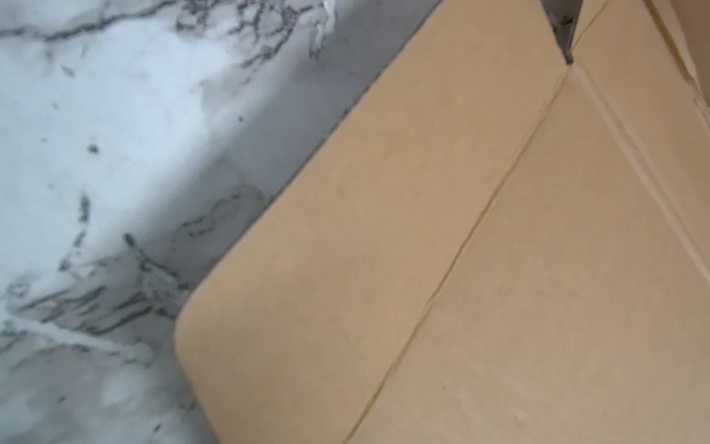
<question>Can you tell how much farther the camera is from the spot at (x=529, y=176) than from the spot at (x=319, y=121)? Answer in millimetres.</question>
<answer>28 millimetres</answer>
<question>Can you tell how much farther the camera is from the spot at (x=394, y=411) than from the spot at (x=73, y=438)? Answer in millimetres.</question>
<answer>27 millimetres</answer>
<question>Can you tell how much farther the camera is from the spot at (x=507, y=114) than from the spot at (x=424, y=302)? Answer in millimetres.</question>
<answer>21 millimetres</answer>
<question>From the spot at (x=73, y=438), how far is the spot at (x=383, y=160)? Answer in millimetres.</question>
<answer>76 millimetres</answer>
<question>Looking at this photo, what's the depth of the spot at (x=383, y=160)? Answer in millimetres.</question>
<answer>105 millimetres</answer>
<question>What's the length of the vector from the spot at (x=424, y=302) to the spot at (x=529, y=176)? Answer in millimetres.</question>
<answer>50 millimetres</answer>
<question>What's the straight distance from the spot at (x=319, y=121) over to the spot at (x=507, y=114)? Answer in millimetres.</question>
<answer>55 millimetres</answer>
